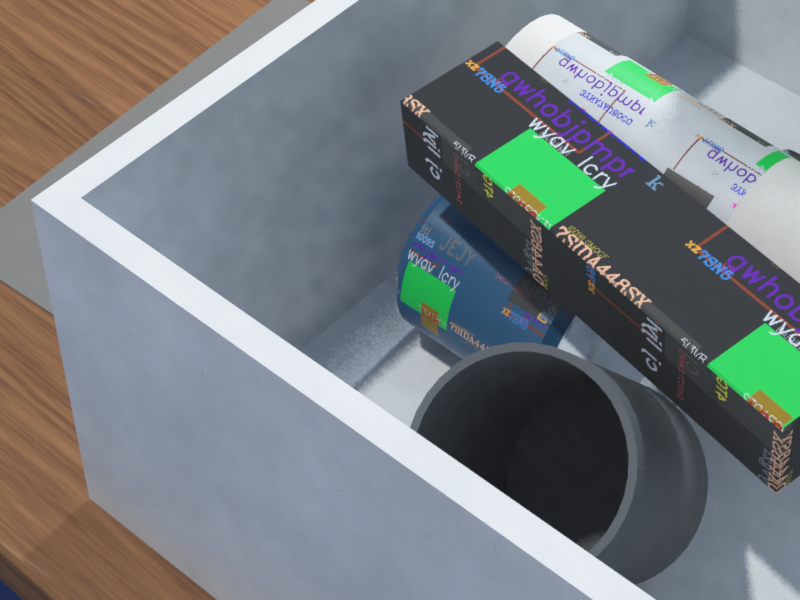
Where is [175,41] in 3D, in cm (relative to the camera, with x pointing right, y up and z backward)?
(-11.2, 12.9, -96.5)

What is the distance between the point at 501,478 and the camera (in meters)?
0.746

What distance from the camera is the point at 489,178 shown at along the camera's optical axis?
69.9 centimetres

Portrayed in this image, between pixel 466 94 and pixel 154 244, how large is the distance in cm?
12.9

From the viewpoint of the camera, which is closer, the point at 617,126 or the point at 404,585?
the point at 404,585

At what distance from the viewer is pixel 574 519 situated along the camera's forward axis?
74.1 centimetres

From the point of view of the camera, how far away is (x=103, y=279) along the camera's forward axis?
64.9 centimetres

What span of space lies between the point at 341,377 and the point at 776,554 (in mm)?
194

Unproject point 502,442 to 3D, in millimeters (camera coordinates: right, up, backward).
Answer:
(39, -54, -740)

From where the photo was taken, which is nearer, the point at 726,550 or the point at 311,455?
the point at 311,455

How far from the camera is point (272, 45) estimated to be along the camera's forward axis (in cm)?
70.5

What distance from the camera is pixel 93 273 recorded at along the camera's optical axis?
0.651 metres

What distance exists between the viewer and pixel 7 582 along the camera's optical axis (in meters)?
0.780

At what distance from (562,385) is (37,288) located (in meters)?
0.254

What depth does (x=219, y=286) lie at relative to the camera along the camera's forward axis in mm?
750

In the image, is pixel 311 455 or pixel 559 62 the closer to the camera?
pixel 311 455

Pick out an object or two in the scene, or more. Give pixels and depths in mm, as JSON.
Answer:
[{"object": "box", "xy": [620, 250], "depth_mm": 671}]

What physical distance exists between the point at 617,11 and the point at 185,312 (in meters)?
0.351
